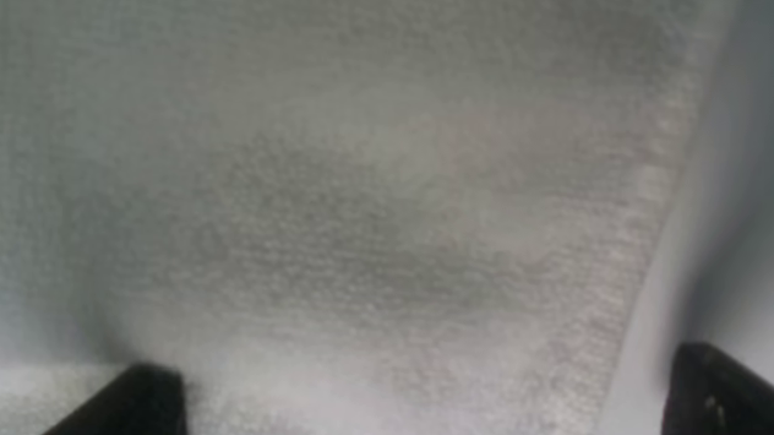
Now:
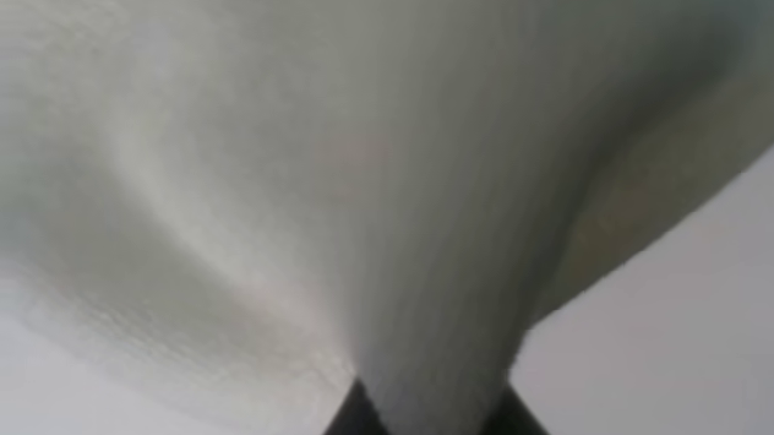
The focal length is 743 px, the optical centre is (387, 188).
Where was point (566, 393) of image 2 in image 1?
out of view
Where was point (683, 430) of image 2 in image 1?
out of view
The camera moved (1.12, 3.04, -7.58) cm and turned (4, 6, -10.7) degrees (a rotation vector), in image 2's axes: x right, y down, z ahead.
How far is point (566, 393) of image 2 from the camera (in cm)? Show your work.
In image 1: out of view, so can't triangulate
Estimated depth ≈ 23.3 cm
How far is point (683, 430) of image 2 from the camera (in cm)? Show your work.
In image 1: out of view, so can't triangulate
Estimated depth ≈ 23.8 cm
